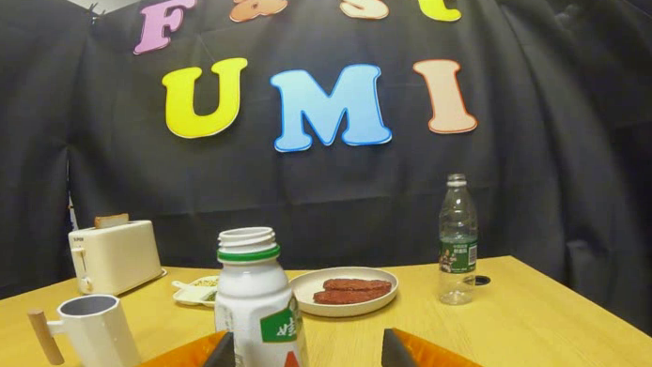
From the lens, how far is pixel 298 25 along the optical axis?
864 mm

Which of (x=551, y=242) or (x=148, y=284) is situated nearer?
(x=148, y=284)

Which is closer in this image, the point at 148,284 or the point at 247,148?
the point at 148,284

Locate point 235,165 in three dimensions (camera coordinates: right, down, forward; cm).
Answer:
(-25.5, -6.2, 84.6)

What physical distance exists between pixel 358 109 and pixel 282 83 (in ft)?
0.779

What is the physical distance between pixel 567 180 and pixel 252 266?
3.114ft

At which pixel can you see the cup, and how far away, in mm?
(95, 333), 205 mm

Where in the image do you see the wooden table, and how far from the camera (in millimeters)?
(551,335), 265 millimeters

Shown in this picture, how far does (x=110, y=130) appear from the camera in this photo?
0.872m

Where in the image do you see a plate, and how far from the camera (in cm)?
(309, 284), 54.8 cm

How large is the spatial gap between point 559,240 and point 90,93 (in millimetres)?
1710

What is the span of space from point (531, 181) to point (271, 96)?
2.666 ft

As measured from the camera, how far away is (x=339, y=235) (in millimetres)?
822

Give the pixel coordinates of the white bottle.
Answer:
[267,335]

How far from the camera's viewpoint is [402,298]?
478 millimetres

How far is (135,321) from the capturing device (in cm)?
37.3

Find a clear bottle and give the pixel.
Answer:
[457, 241]

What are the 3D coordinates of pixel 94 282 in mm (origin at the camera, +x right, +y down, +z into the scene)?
(-479, 219, 472)

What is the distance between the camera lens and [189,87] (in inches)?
34.23

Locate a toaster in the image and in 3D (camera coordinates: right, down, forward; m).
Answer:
(114,255), at (-0.441, 0.160, 0.514)

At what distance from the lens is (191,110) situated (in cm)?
86.4

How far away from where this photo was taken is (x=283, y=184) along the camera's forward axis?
2.745 ft
